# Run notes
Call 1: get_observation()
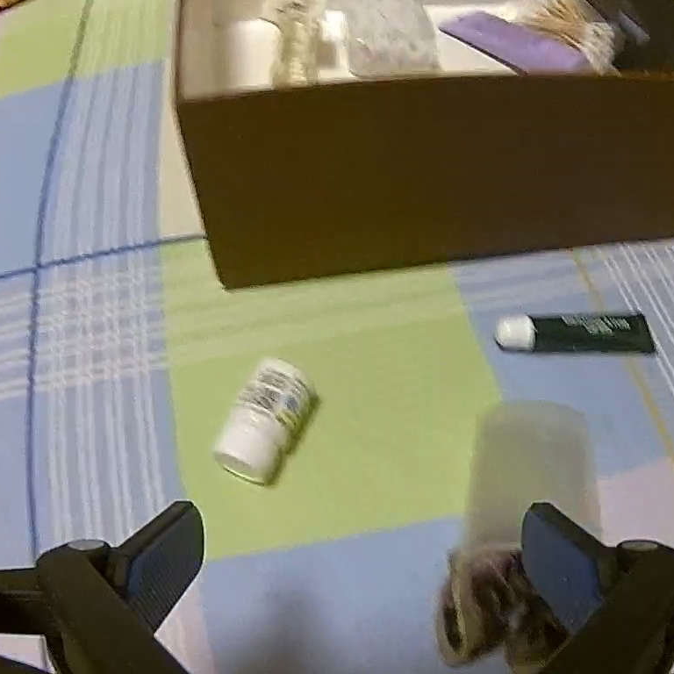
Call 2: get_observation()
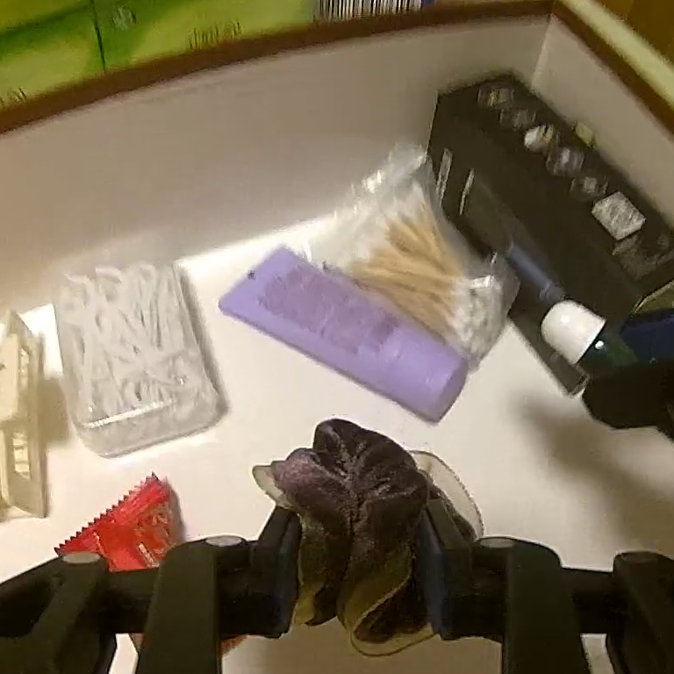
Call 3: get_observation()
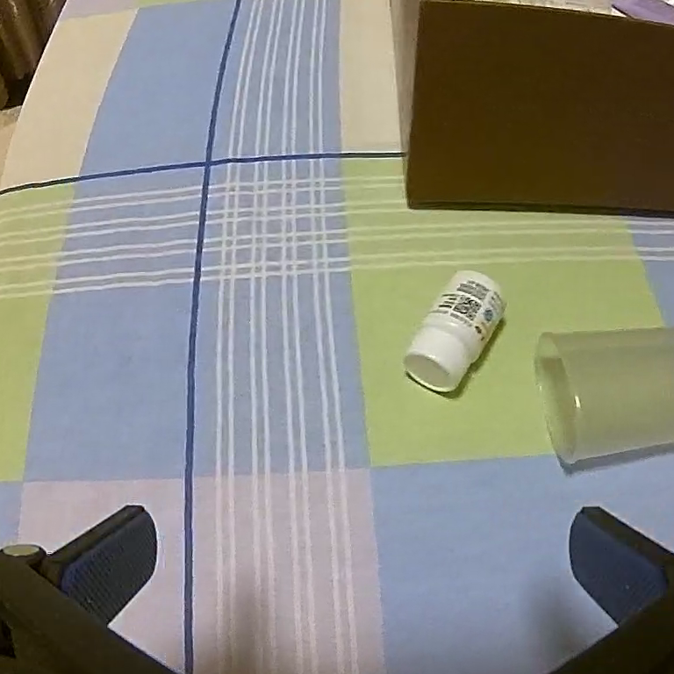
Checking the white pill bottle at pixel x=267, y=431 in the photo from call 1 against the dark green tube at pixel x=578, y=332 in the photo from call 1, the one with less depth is the white pill bottle.
